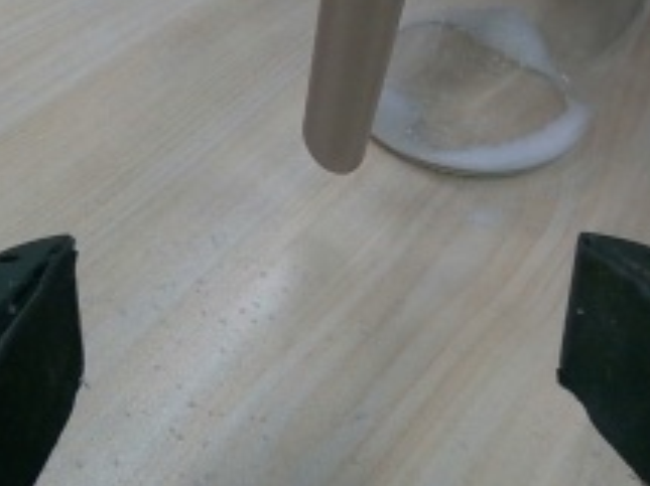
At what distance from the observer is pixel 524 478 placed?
142 mm

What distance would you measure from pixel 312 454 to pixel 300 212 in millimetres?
66

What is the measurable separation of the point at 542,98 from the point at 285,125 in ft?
0.256

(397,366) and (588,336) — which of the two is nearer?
(588,336)

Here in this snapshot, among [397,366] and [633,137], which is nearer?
[397,366]

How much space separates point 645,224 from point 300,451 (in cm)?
11.6

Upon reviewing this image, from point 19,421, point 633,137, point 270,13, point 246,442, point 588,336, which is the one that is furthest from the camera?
point 270,13

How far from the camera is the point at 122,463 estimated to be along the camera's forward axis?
134 millimetres

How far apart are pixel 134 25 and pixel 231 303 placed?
0.116 meters

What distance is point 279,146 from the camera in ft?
0.632

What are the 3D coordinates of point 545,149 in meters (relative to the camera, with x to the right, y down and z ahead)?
(0.063, -0.027, 0.193)

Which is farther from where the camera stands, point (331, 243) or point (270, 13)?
point (270, 13)

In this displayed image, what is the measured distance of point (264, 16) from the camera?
0.230 meters

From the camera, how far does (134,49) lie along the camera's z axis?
0.211m

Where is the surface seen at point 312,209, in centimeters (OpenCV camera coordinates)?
(-0.4, -0.9, 18.0)

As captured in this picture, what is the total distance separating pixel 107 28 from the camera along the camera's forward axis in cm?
21.7

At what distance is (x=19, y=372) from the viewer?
72 mm

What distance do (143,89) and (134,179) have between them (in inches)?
1.49

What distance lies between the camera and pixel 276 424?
143 mm

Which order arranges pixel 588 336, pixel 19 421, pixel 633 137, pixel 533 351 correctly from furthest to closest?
pixel 633 137 > pixel 533 351 > pixel 588 336 > pixel 19 421

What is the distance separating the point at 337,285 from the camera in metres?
0.166

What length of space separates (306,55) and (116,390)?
0.423 ft

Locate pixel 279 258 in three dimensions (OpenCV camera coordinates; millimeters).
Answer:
(-12, 4, 169)
